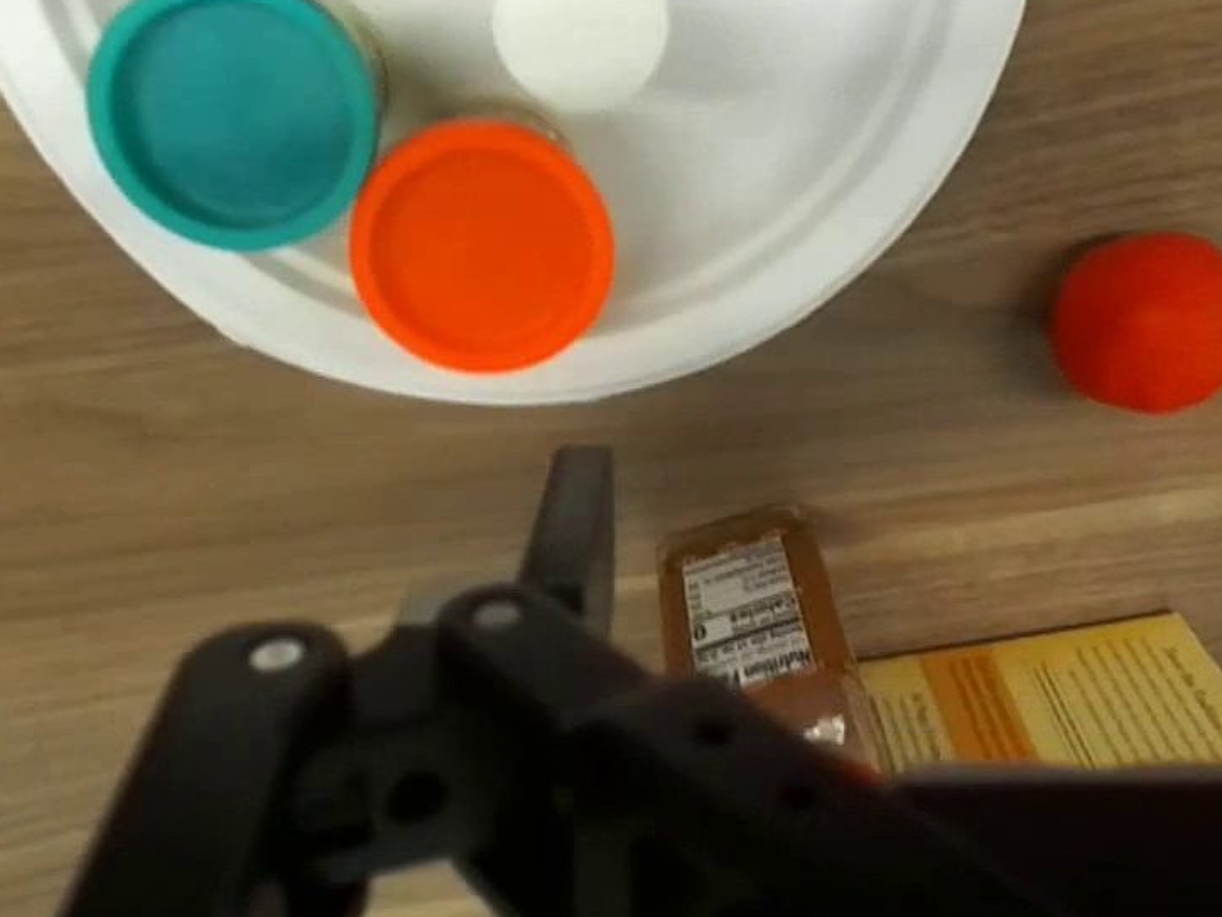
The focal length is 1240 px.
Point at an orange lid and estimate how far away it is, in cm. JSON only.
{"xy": [480, 227], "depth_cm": 23.8}
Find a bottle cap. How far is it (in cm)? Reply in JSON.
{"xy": [232, 83], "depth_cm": 22.5}
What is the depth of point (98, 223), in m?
0.266
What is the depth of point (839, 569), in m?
0.341
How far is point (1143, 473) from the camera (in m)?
0.338
